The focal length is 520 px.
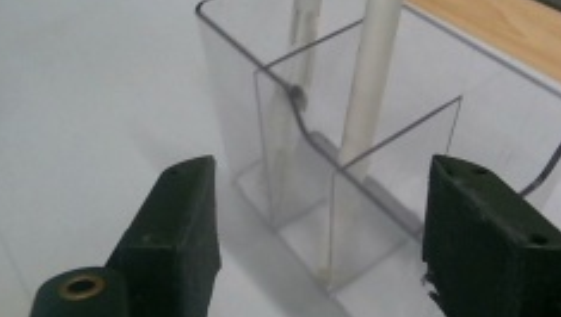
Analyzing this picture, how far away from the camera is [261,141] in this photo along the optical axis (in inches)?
7.88

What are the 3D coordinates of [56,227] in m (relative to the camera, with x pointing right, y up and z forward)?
(-0.111, -0.034, 0.253)

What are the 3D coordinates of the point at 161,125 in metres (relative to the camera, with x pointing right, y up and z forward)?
(-0.069, 0.019, 0.298)

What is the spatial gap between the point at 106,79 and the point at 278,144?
186 mm

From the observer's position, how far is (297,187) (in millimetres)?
191

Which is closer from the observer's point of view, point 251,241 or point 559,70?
point 251,241

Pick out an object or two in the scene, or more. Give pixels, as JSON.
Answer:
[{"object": "clear plastic organizer", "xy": [392, 158]}]

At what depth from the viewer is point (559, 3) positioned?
4.735ft

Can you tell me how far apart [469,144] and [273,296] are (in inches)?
3.99

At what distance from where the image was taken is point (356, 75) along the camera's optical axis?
19.3 cm

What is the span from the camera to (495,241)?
0.255ft

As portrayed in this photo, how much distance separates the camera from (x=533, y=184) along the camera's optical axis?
14.7cm

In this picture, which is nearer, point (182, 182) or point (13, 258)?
point (182, 182)

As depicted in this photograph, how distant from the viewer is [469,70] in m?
0.176

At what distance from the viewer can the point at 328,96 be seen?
20.2 cm

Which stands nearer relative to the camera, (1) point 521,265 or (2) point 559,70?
(1) point 521,265

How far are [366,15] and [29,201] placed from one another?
194 millimetres

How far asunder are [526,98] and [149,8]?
29.6 cm
